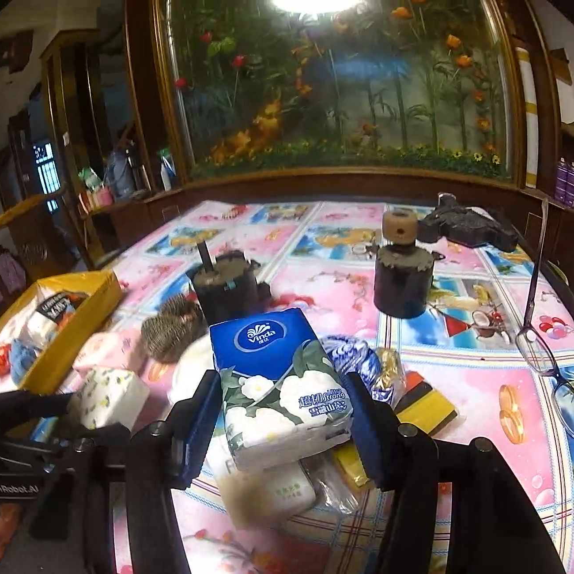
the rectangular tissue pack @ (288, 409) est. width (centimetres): 4.9
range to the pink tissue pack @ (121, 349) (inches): 8.9
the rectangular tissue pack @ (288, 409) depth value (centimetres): 9.8
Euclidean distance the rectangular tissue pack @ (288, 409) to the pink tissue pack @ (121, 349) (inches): 7.9
